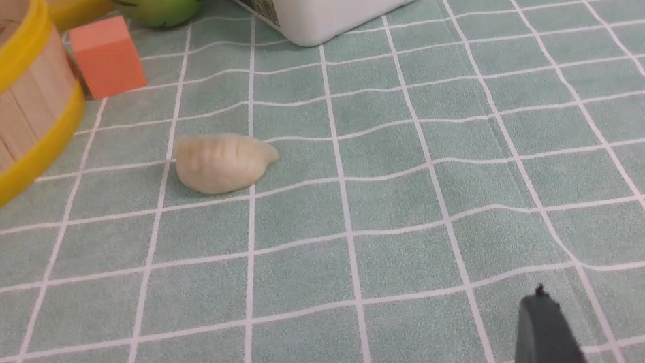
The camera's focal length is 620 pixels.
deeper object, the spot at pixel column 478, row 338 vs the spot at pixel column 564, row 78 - the spot at pixel column 564, row 78
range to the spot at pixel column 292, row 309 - 11 inches
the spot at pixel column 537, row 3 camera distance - 17 inches
